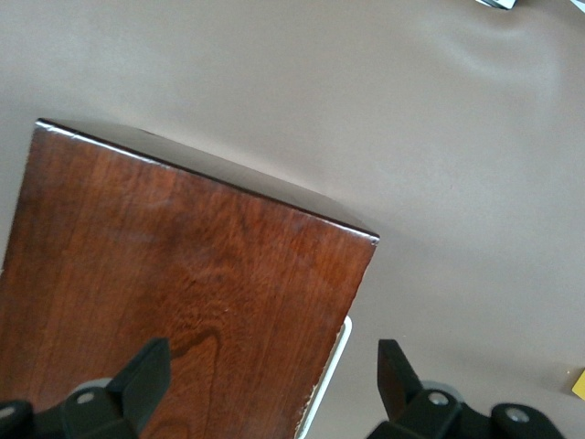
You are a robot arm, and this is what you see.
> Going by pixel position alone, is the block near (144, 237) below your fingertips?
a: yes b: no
b
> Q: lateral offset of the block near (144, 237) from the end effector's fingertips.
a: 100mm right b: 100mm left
b
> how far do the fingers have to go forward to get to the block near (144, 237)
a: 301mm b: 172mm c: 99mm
c
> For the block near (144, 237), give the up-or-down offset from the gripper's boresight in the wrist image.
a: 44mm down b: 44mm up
b
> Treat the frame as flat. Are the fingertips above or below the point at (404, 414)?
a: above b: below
a
